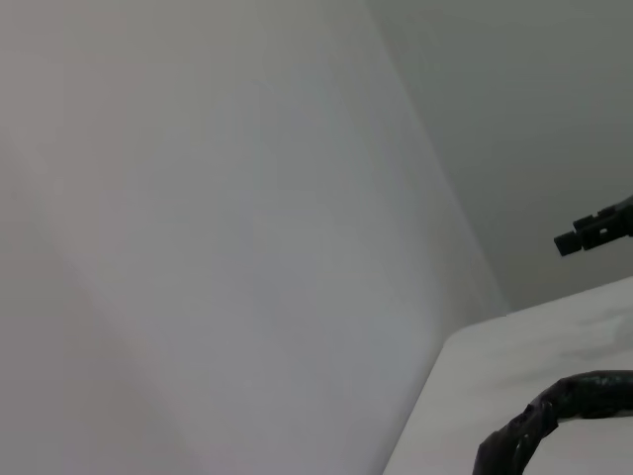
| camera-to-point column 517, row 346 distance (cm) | 68.0 |
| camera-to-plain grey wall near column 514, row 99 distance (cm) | 85.1 |
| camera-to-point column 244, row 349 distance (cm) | 47.4 |
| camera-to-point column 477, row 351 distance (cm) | 72.0 |
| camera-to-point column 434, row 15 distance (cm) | 85.2 |
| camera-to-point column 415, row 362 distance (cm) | 72.4 |
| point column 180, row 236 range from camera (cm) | 45.1 |
